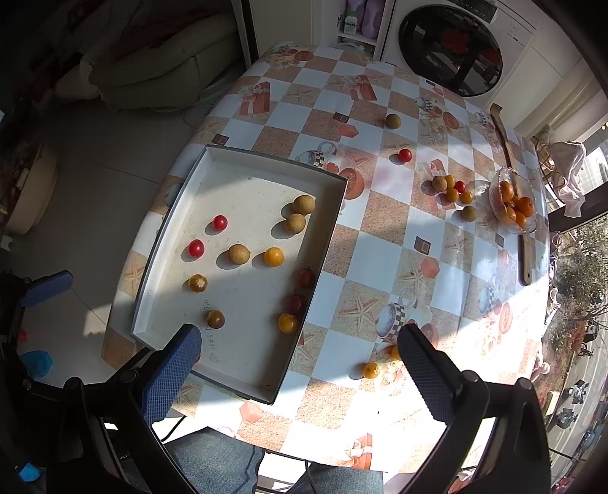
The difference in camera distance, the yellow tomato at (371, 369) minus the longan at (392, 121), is -3 inches.
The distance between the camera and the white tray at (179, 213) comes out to 11 inches.
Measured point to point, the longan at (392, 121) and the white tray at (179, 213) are 14 inches apart.
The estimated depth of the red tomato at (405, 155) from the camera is 12 inches.
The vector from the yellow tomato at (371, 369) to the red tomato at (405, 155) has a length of 12 inches.
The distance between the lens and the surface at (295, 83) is 14 inches.
